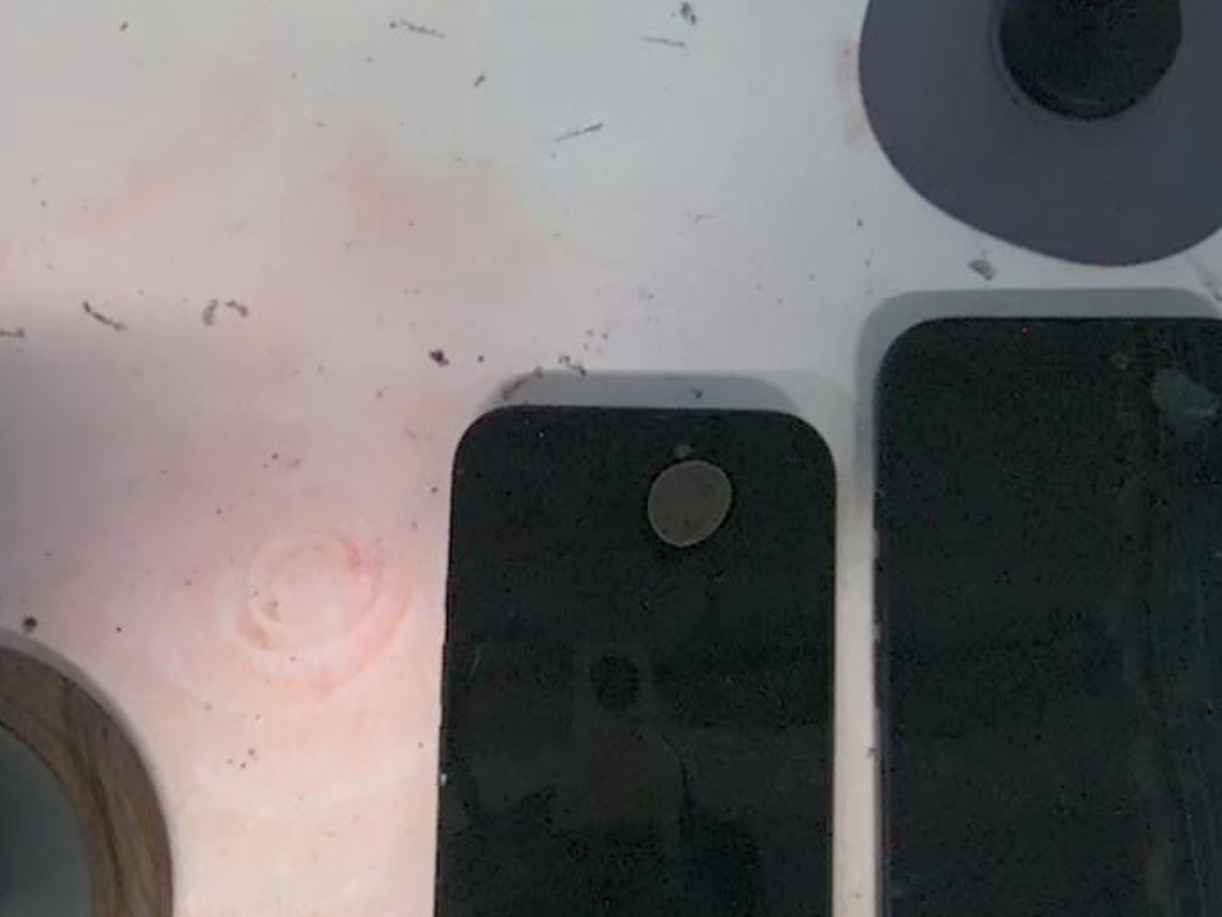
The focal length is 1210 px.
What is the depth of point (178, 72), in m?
0.257
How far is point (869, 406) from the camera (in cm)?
23.7
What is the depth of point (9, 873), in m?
0.224
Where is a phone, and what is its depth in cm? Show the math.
Pixel: (637, 645)
Edges: (436, 850), (829, 859)
Apparent size = √((829 - 436)² + (859 - 850)²) = 393 px
Physical size ≈ 7.2 cm
Distance = focal length · physical size / apparent size = 1210 · 7.2 / 393 = 22.2 cm
